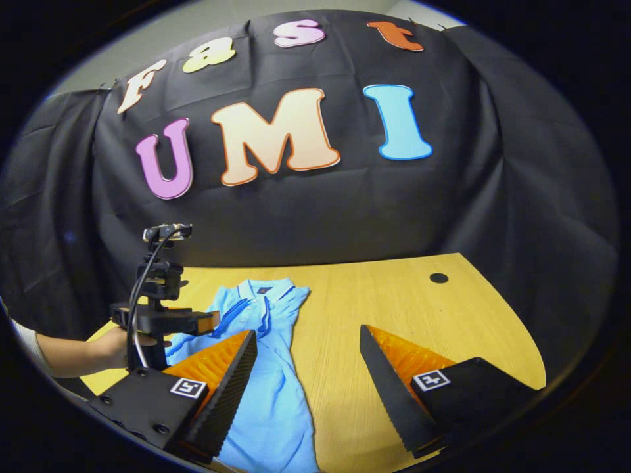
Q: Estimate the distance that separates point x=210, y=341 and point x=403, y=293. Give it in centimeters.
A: Approximately 47.4 cm.
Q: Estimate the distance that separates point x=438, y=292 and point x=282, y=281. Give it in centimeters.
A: Approximately 42.6 cm.
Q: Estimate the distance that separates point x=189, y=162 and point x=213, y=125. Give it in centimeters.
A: Approximately 16.0 cm.
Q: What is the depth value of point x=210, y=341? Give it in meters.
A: Roughly 0.367 m from the viewpoint.
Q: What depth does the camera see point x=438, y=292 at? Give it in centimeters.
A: About 44.0 cm from the camera.
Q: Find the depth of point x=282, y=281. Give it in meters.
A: Close to 0.579 m.
